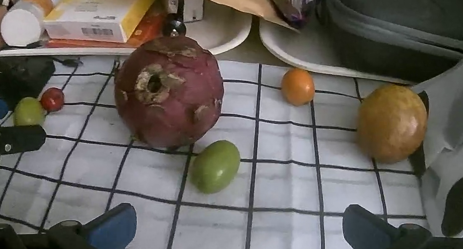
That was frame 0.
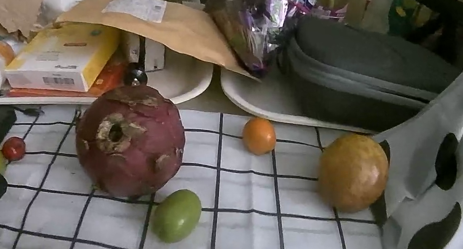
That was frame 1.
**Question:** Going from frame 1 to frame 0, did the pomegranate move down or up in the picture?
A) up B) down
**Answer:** A

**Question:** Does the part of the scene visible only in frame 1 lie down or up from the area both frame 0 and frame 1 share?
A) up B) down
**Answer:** A

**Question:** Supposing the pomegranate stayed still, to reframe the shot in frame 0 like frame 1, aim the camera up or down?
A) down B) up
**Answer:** B

